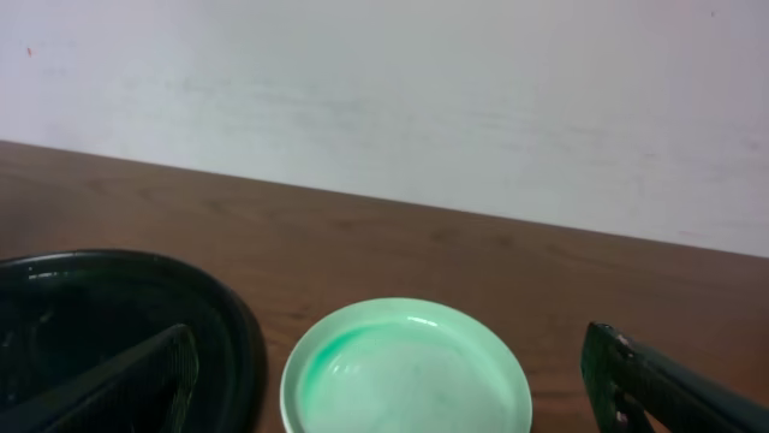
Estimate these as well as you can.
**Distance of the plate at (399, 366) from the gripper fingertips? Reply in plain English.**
It's 10.1 in.

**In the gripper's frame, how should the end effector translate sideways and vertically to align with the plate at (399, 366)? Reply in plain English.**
Move 0.6 in to the right and 7.3 in down.

